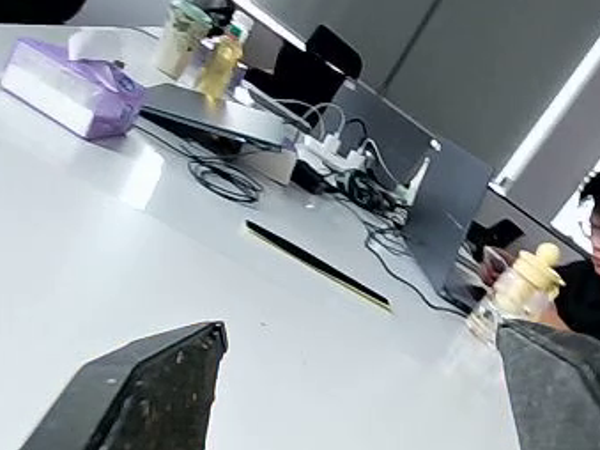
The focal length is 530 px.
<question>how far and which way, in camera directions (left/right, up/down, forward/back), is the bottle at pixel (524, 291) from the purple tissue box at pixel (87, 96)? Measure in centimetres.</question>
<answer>53.9 to the right, 19.0 down and 30.1 forward</answer>
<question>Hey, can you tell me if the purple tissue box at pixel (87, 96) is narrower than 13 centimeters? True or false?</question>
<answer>True</answer>
